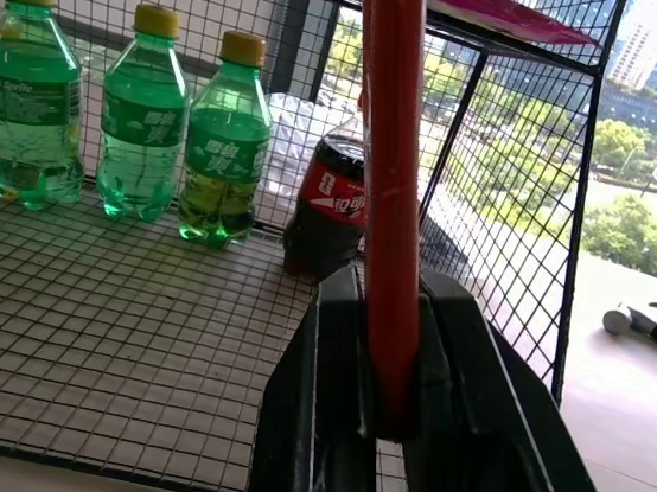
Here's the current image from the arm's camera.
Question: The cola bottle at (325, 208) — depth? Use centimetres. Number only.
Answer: 31.9

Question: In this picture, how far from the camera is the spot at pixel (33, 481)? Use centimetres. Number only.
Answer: 18.3

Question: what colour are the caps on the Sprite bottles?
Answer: The caps are yellow.

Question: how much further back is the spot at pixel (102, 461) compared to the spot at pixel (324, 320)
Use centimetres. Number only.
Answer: 12.6

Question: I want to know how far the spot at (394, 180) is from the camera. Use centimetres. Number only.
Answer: 6.2

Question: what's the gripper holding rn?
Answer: a red rod-shaped object

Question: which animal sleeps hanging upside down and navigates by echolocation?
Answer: a bat

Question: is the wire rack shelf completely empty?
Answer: No, there are drink bottles on it.

